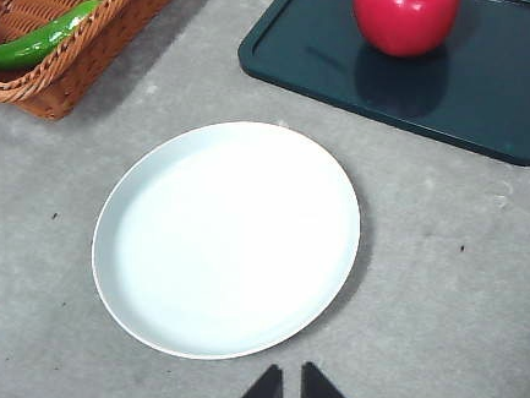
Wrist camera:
Input: Exchanging the green pepper @ (27, 50) with the tomato @ (405, 0), does the tomato @ (405, 0) travel toward the image's right or left side?
Output: left
Input: If the tomato @ (405, 0) were pulled directly toward the green pepper @ (27, 50), would it move to the right or left in the image?
Output: left
